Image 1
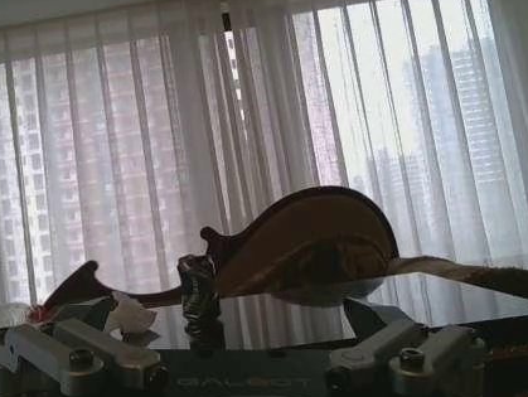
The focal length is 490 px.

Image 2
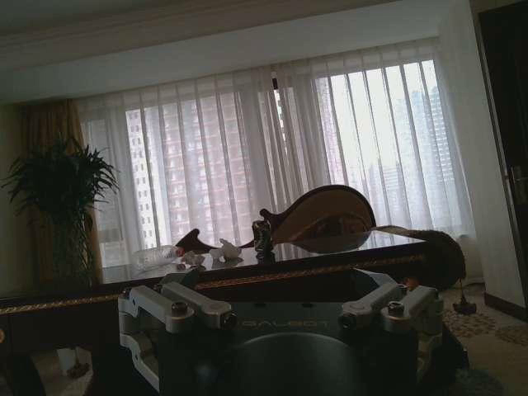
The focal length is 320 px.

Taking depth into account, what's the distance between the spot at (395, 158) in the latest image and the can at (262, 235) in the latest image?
about 7.7ft

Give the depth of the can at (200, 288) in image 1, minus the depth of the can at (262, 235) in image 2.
-0.9ft

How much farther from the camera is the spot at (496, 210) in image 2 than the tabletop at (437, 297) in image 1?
4.8ft

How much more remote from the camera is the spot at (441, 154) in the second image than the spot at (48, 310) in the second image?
about 6.8ft

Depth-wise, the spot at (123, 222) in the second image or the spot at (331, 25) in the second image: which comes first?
the spot at (331, 25) in the second image

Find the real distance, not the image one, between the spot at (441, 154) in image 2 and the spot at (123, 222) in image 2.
about 9.9ft

